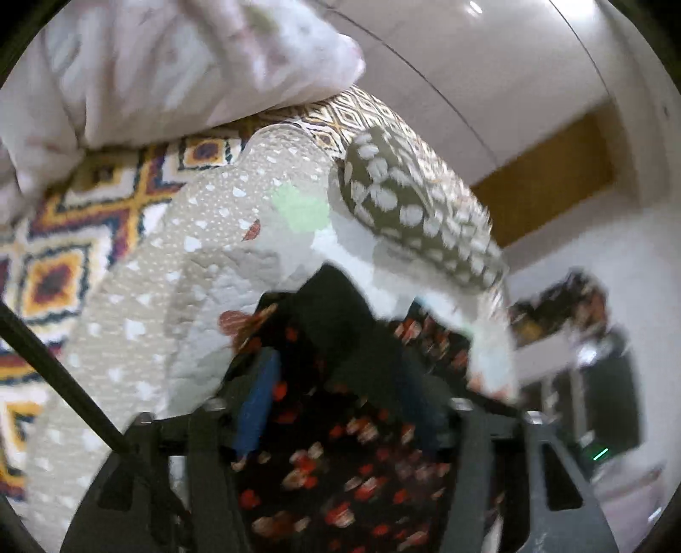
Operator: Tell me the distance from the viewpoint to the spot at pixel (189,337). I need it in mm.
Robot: 189mm
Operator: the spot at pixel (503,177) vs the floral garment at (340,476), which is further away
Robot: The spot at pixel (503,177)
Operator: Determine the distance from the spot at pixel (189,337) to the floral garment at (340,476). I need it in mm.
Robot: 165mm
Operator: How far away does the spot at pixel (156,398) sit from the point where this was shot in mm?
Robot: 150mm
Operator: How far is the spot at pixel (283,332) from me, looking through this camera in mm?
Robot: 179mm
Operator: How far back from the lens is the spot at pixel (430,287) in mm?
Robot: 472mm
